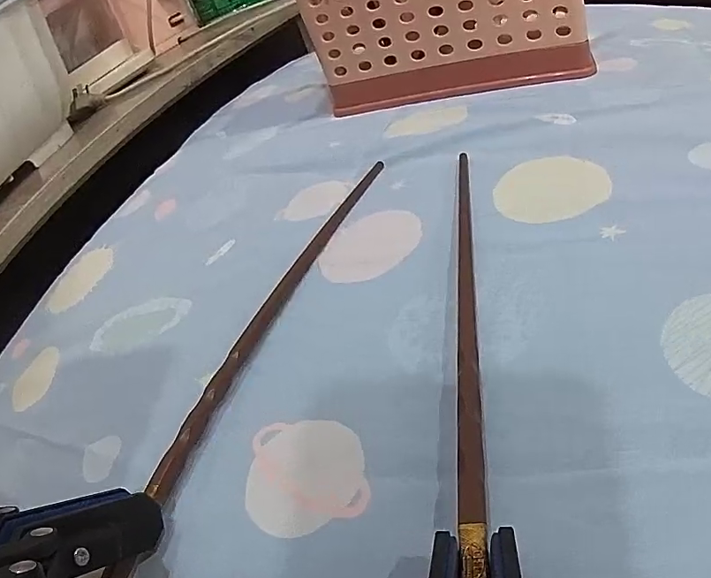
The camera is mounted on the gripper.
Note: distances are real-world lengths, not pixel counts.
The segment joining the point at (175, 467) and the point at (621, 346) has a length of 16 centimeters.
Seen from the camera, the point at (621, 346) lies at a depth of 15 centimeters.
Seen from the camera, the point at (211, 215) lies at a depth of 34 centimeters.
